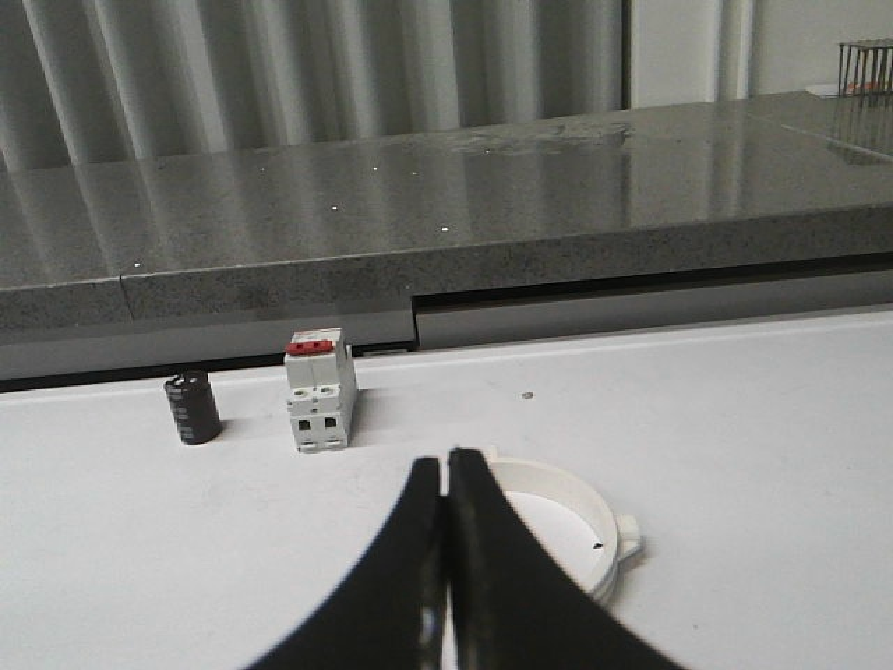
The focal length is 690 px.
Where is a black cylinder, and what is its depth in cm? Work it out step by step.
Pixel: (190, 397)
Edge pixels: (183, 372), (204, 442)
Apparent size = √((204 − 183)² + (442 − 372)²) = 73 px
Actual size ≈ 5.3 cm
Distance from the camera = focal length × actual size ÷ apparent size = 690 × 5.3 ÷ 73 = 50.1 cm
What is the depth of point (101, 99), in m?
1.094
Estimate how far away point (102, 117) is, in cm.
110.3
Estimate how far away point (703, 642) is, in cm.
30.9
